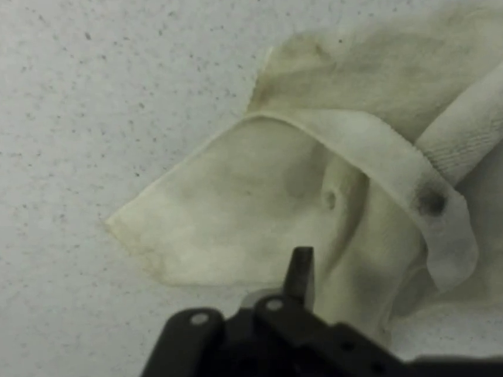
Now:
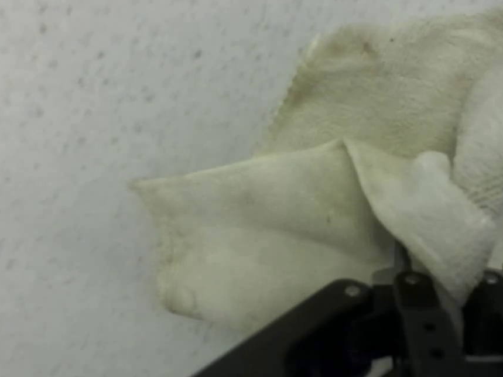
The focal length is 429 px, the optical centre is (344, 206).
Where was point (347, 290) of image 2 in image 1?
on the gripper
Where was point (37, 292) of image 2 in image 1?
out of view
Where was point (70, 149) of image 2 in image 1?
hidden
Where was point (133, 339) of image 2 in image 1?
out of view
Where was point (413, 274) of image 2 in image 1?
on the gripper
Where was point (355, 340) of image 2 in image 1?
on the gripper
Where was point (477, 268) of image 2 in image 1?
on the gripper
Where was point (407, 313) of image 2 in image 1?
on the gripper
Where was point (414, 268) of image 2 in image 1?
on the gripper
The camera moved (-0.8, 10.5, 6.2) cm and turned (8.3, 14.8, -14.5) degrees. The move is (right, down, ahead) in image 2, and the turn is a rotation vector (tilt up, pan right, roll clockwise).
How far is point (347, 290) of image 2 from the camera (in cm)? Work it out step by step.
Same point in image 1: it moves with the camera, so can't triangulate
Depth ≈ 11.9 cm
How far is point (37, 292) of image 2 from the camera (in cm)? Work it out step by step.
Same point in image 1: out of view, so can't triangulate
Depth ≈ 20.2 cm
